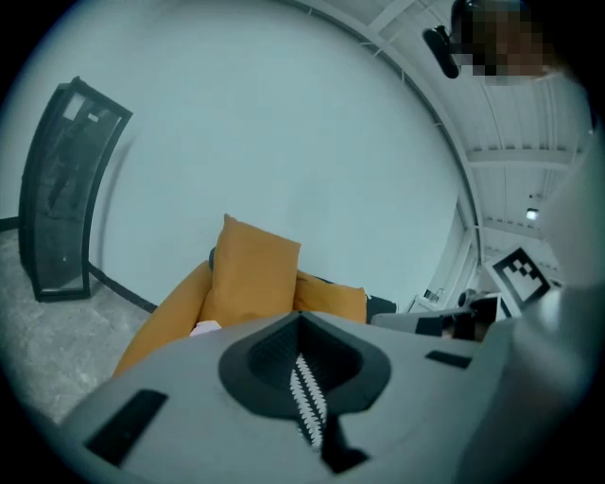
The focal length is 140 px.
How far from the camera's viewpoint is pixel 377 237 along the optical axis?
0.888 m

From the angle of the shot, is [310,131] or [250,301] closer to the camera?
[250,301]

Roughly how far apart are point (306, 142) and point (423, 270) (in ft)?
5.092

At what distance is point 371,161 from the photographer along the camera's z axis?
76.8 centimetres

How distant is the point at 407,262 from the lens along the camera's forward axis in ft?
3.488

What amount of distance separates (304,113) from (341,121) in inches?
8.89

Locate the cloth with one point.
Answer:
(203, 328)

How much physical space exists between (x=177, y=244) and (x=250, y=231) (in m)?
0.367

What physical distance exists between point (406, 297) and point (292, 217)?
1.355 metres

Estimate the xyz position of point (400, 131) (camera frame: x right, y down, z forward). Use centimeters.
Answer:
(75.4, -85.6, 80.8)

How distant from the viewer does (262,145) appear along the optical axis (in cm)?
57.1

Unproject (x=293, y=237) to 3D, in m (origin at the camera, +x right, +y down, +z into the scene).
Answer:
(-0.045, -0.024, 0.704)

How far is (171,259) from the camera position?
1.723 ft

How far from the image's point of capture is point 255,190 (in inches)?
23.87

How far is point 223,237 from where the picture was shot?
0.473 meters

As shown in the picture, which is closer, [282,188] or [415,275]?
[282,188]

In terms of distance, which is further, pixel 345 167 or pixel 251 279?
pixel 345 167

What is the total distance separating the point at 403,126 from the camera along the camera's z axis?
809 mm
